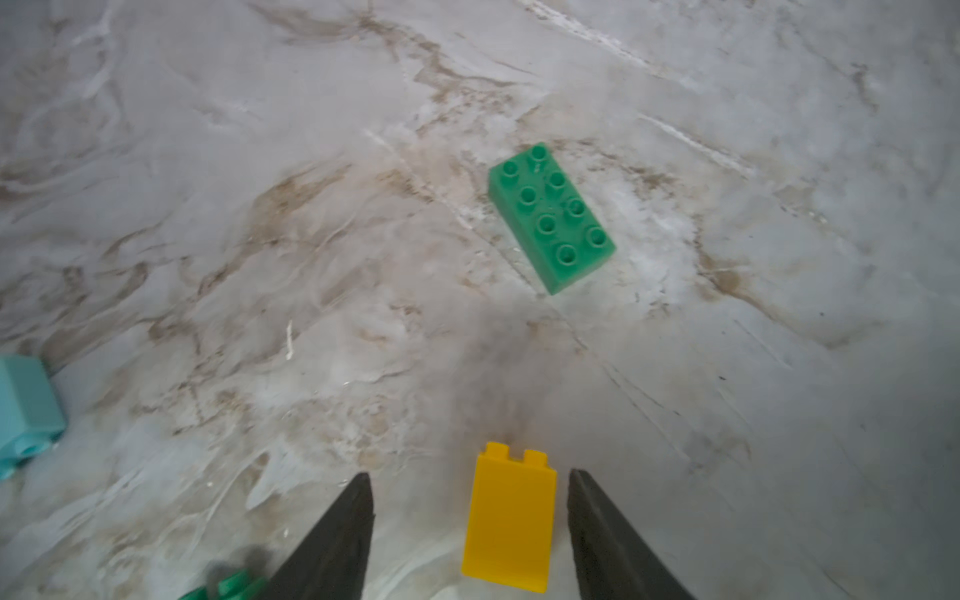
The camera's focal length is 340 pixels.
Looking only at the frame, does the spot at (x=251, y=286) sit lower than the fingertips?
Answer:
No.
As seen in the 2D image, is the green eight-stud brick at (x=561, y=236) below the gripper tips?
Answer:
No.
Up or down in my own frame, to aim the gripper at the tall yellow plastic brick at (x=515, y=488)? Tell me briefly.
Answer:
It's down.
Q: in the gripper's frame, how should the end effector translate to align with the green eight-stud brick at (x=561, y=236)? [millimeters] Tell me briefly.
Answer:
Roughly 39 millimetres to the right and 42 millimetres up.
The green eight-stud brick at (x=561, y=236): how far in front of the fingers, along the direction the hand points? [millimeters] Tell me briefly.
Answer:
Approx. 88 millimetres.
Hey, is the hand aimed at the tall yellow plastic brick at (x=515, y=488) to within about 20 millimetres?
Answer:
No
